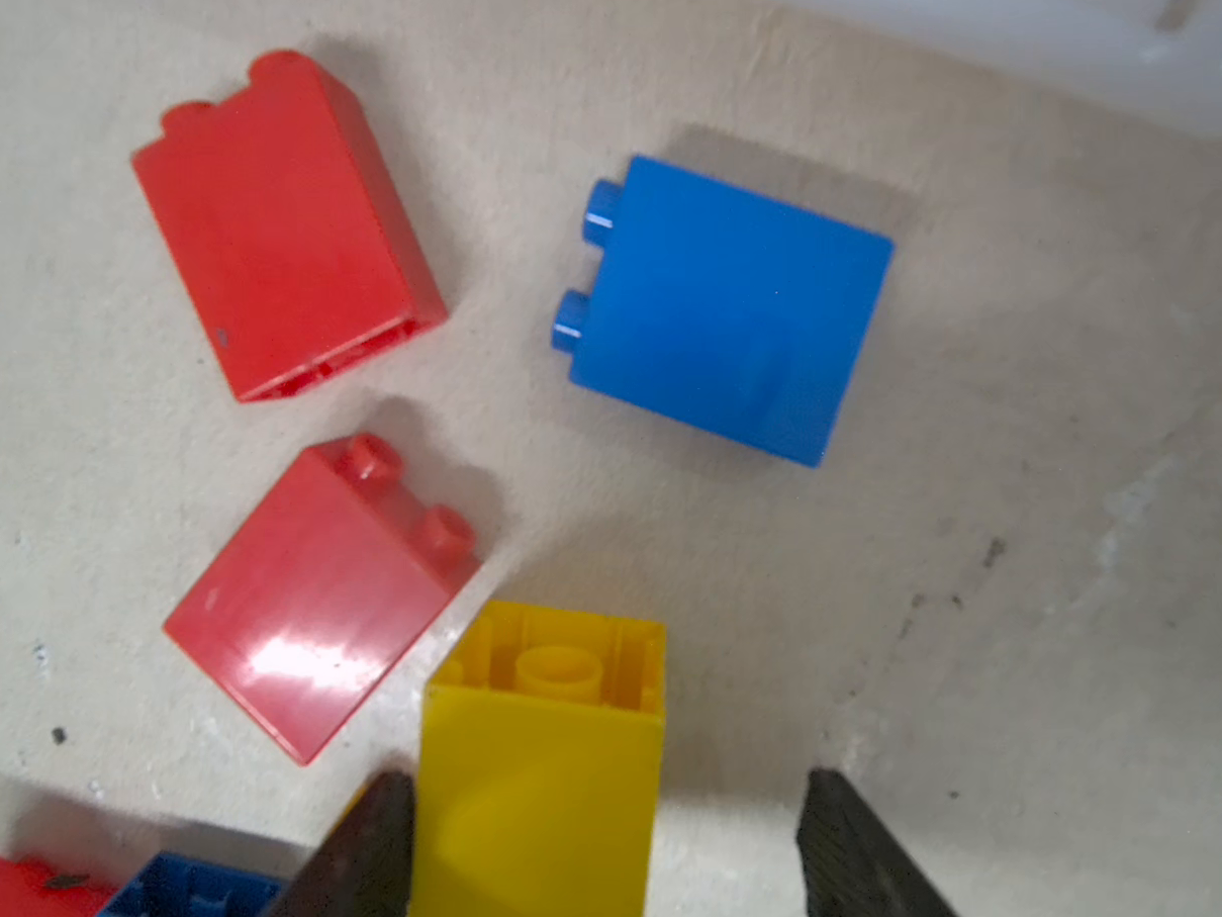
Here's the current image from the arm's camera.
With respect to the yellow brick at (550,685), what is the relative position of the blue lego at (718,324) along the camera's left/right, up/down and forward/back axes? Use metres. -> 0.023 m right, then 0.047 m up, then 0.004 m forward
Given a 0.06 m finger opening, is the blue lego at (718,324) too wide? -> no
